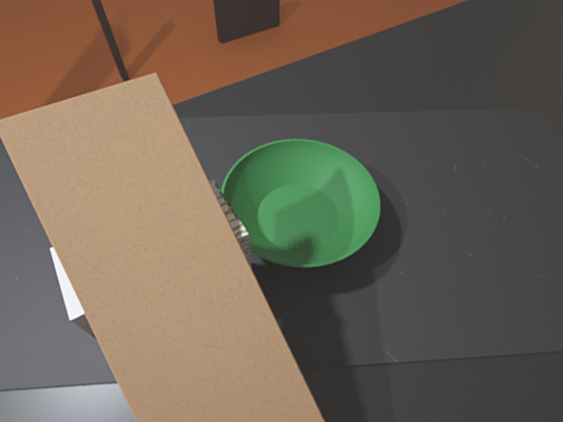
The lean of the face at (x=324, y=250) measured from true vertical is 50 degrees.
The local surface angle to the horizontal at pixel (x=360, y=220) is 46 degrees.
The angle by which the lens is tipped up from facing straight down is 35 degrees.
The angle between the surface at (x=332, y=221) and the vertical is 90 degrees.
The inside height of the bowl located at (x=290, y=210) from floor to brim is 2.5 centimeters.
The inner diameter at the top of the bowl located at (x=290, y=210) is 10.5 centimeters.
